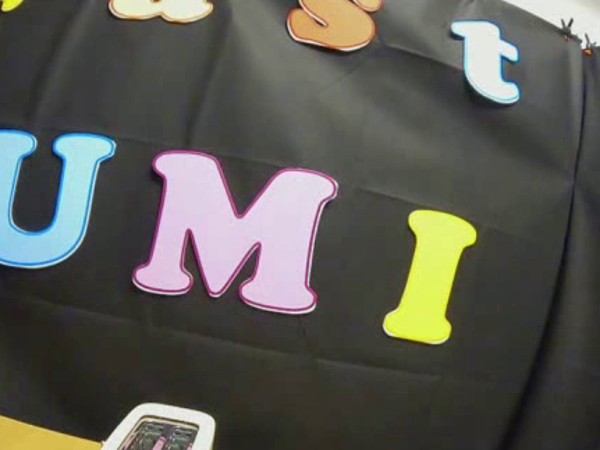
* **the spot at (288, 173) observed depth:** 94.4 centimeters.
* **the spot at (565, 87) vs the spot at (347, 315) closest:** The spot at (347, 315).
* **the spot at (208, 212) depth (from camera):** 91.3 centimeters.
* **the spot at (557, 158)–the spot at (288, 173) distance:** 73.6 centimeters.
